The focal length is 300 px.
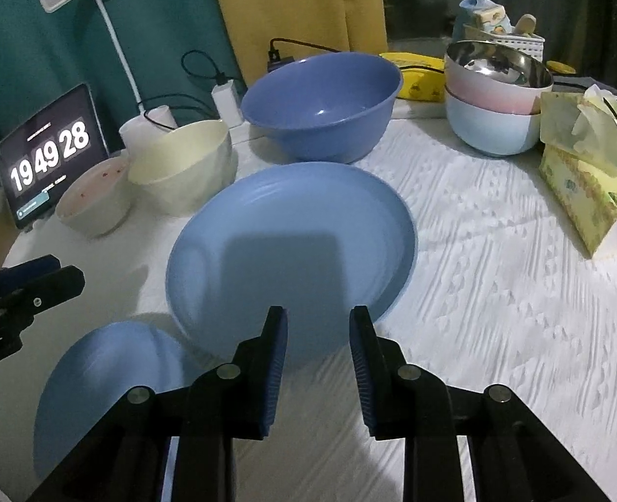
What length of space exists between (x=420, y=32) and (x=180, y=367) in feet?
2.481

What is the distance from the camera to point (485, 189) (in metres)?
0.243

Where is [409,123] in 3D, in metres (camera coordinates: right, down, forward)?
(0.128, -0.160, 0.342)

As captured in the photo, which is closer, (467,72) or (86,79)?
(467,72)

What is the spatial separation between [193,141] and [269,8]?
0.208 meters

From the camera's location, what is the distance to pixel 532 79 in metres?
0.204

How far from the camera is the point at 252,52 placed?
14.04 inches

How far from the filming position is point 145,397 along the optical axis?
0.214ft

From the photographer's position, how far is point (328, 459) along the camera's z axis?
14.1 cm

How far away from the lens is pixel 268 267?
23.5 centimetres

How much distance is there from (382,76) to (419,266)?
202mm

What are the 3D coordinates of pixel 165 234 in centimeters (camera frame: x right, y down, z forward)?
(-15.1, -1.6, 29.5)

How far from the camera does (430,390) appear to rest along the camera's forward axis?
65 millimetres

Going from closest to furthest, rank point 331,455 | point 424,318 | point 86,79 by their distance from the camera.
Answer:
point 331,455 < point 424,318 < point 86,79

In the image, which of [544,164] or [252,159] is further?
[252,159]

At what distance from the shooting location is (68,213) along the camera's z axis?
0.993ft

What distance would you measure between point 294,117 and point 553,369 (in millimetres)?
339

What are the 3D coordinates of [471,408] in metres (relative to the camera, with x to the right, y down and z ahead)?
(0.041, 0.041, 0.062)

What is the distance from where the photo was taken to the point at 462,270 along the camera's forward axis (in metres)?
0.199

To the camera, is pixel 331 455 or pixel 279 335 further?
pixel 331 455

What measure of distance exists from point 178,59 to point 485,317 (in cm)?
50.1

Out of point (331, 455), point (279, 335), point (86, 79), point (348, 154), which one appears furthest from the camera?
point (86, 79)

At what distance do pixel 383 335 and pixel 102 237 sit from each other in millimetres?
339
